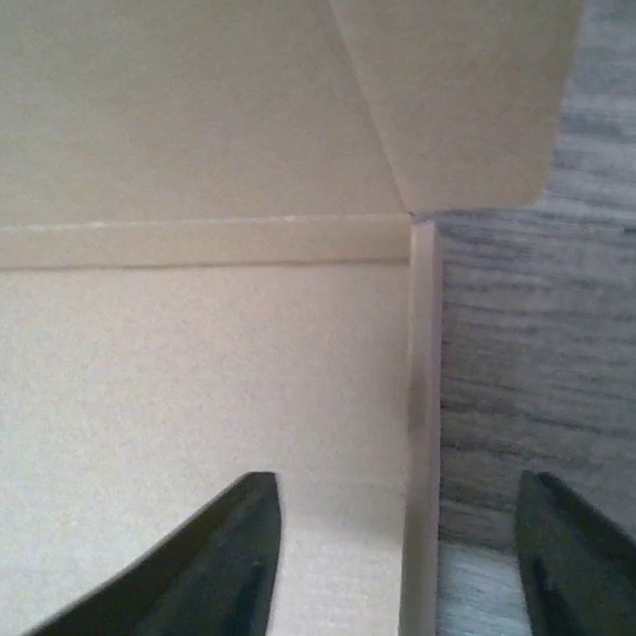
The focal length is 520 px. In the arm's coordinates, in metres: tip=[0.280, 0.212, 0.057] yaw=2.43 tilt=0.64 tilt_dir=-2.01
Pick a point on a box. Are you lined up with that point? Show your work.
Box: pixel (204, 261)
Where the gripper would land, going straight down: (425, 479)
Offset right in the image ≈ -0.069 m
Offset up in the image ≈ 0.061 m
Image right, in the arm's axes = (cos(yaw), sin(yaw)) = (cos(2.43), sin(2.43)) = (-0.757, 0.653)
Image up, in the arm's axes = (-sin(yaw), cos(yaw)) = (-0.653, -0.757)
Move = offset right × image right + offset up × image up = -0.069 × (-0.757, 0.653) + 0.061 × (-0.653, -0.757) = (0.012, -0.091) m
Goal = tip + move = (0.280, 0.212) + (0.012, -0.091) = (0.292, 0.121) m
Length of the move = √(0.012² + (-0.091)²) = 0.092 m
Lined up (within 0.02 m)? 0.092 ≥ 0.02, so no
